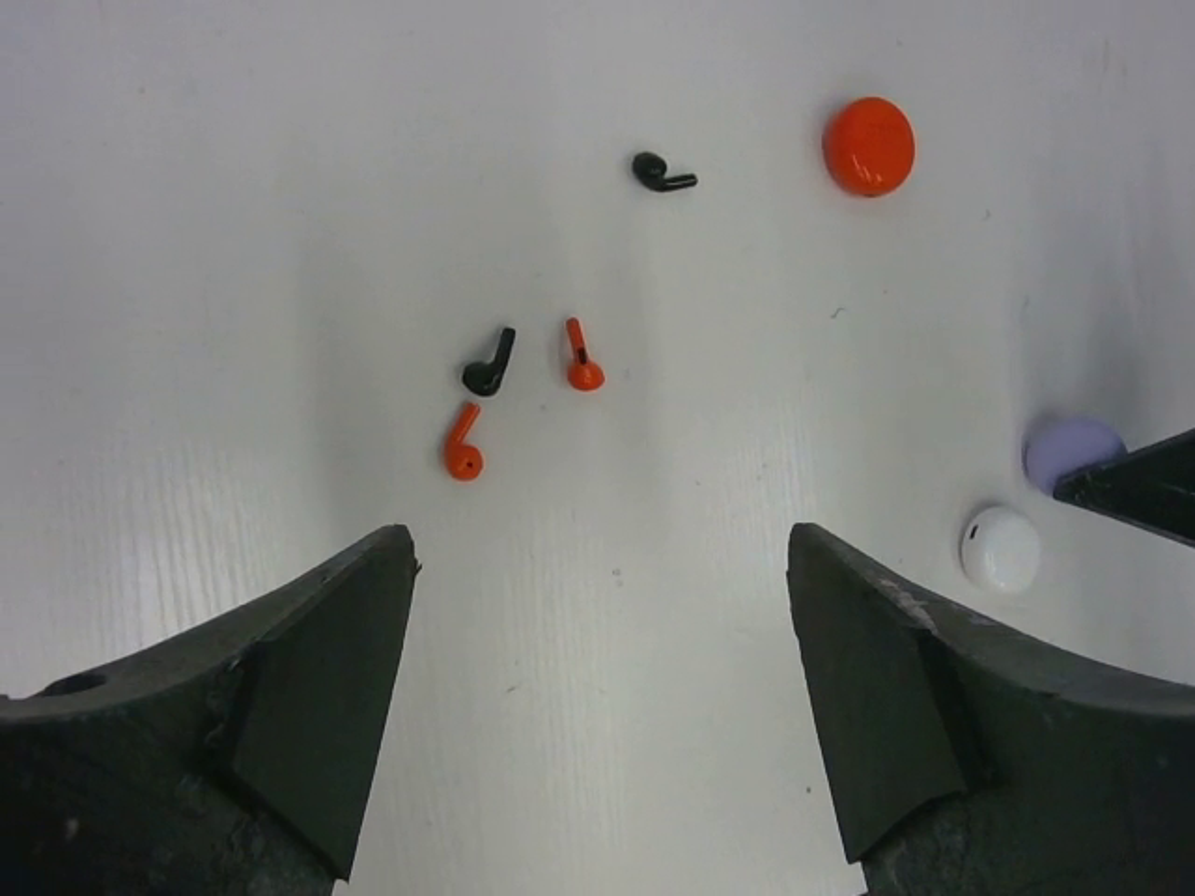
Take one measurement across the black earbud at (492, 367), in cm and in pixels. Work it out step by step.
True size ≈ 2.6 cm
Edges: (469, 391), (513, 347)
Apparent size = √((513 − 469)² + (391 − 347)²) = 62 px
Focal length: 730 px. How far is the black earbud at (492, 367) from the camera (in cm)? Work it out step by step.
Depth = focal length × true size ÷ apparent size = 730 × 2.6 ÷ 62 = 30.6 cm
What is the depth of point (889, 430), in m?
0.389
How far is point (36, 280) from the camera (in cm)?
25.2
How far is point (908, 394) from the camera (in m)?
0.393
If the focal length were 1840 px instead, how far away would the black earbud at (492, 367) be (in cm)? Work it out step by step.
Depth = focal length × true size ÷ apparent size = 1840 × 2.6 ÷ 62 = 77.2 cm
